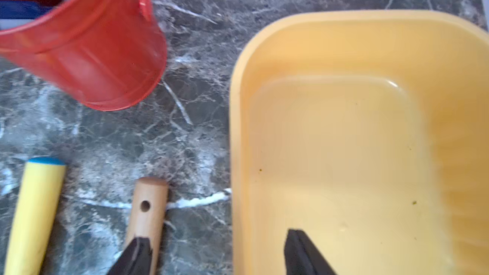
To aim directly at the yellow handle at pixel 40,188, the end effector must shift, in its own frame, down.
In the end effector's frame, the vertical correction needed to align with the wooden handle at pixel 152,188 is 31 millimeters down.
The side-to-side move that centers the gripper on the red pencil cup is 66 millimeters left.
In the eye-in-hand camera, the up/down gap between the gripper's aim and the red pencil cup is 56 millimeters up.
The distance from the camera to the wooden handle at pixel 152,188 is 167 millimeters.
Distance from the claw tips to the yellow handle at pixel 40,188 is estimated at 148 millimeters.
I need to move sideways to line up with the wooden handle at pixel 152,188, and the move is 44 millimeters left.
